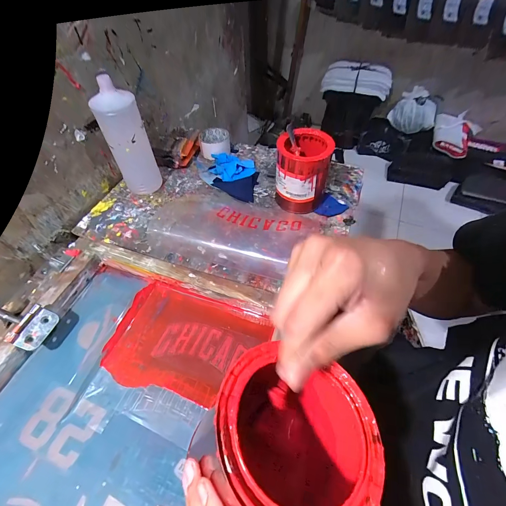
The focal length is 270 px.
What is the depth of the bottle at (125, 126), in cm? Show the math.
Opposite edges: (99, 72), (155, 191)
Actual span ≈ 28.2 cm
Span in pixels = √((155 - 99)² + (191 - 72)²) = 132 px
Distance = focal length × actual span / span in pixels = 270 × 28.2 / 132 = 57.7 cm
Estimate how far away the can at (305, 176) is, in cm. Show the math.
Opposite edges: (304, 127), (304, 214)
Actual span ≈ 18.4 cm
Span in pixels = 214 - 127 = 87 px
Distance = focal length × actual span / span in pixels = 270 × 18.4 / 87 = 57.1 cm
